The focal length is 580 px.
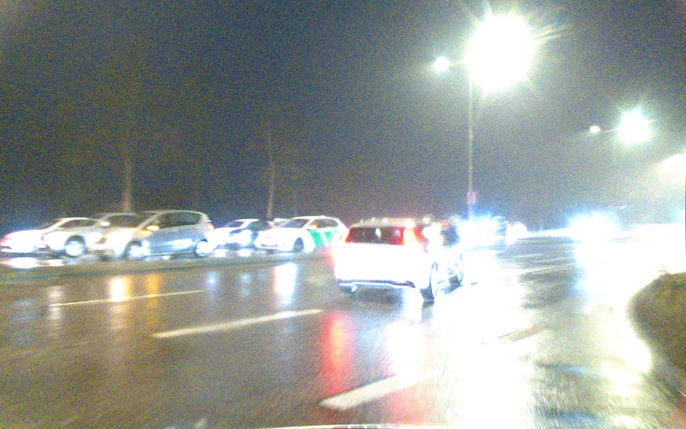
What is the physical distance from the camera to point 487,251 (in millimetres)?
25240

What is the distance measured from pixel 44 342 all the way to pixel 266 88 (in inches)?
1373

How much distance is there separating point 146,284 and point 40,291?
80.9 inches

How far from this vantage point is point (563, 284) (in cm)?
1329

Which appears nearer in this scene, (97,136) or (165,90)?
(97,136)

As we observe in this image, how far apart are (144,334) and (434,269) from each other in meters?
5.23

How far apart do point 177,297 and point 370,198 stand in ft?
164

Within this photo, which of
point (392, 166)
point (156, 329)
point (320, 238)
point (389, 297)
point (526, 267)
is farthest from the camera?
point (392, 166)

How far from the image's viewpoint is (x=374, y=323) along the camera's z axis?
8.26 meters

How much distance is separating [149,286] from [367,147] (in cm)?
4834

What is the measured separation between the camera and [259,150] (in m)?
38.4

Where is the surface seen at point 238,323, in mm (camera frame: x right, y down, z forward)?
(-1551, 1496, 8088)

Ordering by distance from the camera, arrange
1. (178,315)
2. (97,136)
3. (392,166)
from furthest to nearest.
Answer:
(392,166), (97,136), (178,315)

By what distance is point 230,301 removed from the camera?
10.1 metres

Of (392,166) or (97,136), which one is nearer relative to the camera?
(97,136)

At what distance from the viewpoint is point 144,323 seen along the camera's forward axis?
7.95 metres

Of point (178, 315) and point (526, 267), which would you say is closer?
point (178, 315)

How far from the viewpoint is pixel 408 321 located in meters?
8.96

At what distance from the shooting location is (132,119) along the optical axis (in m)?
32.5

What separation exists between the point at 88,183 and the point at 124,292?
111 feet

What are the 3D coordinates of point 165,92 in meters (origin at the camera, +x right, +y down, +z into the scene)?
(-10.23, -6.34, 32.33)

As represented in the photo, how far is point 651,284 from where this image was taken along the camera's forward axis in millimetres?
11431

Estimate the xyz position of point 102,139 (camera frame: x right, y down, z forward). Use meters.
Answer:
(-12.77, -3.50, 29.87)
